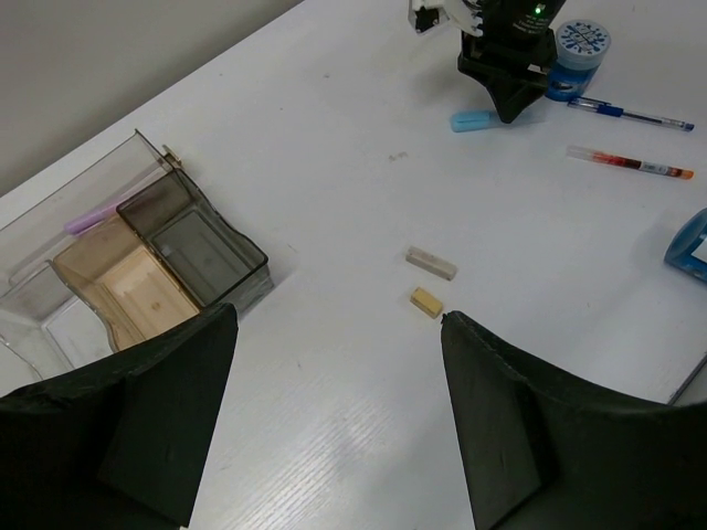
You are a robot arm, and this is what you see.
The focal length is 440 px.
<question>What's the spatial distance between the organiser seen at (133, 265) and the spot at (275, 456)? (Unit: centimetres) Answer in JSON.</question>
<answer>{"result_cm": 27.0}</answer>
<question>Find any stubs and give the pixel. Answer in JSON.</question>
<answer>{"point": [426, 301]}</answer>
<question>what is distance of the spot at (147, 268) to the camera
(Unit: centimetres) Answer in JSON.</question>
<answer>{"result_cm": 49.6}</answer>
